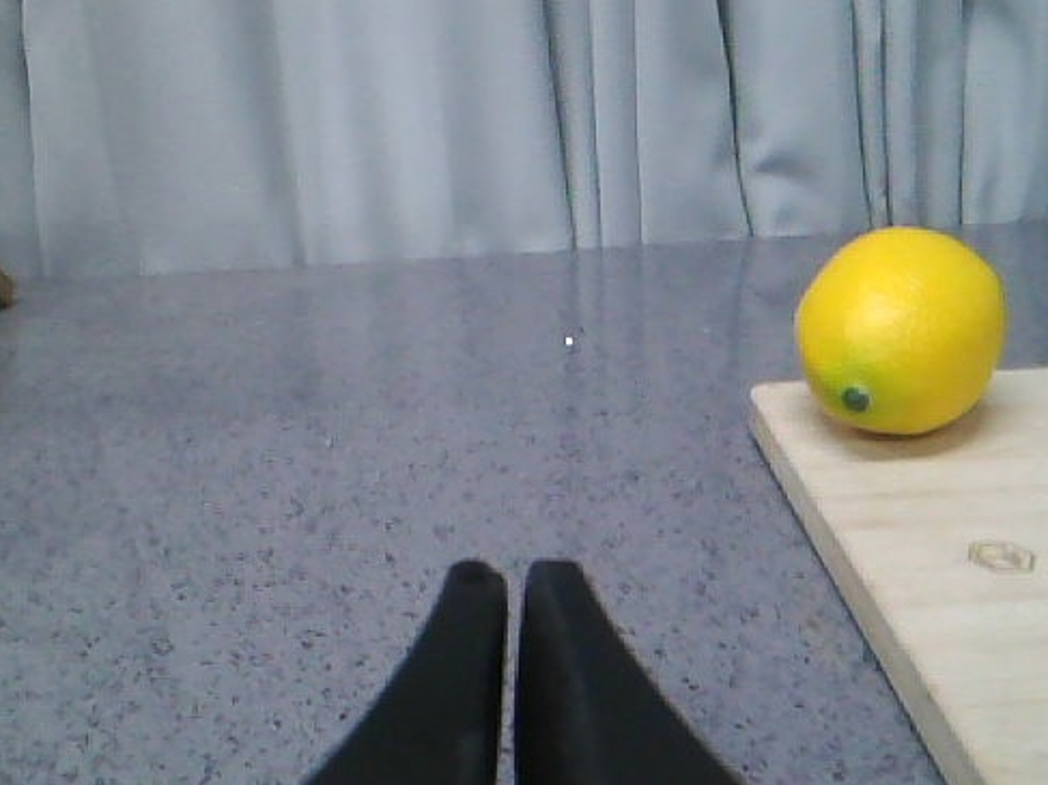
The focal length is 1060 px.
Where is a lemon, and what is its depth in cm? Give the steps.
Location: (900, 330)
Endpoints: (797, 331), (1006, 331)
Size in the image = 1006 - 797 = 209 px
True size ≈ 6.7 cm
Depth = focal length * true size / size in the image = 1060 * 6.7 / 209 = 34.0 cm
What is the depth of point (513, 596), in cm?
31.9
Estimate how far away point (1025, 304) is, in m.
0.562
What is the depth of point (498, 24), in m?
0.696
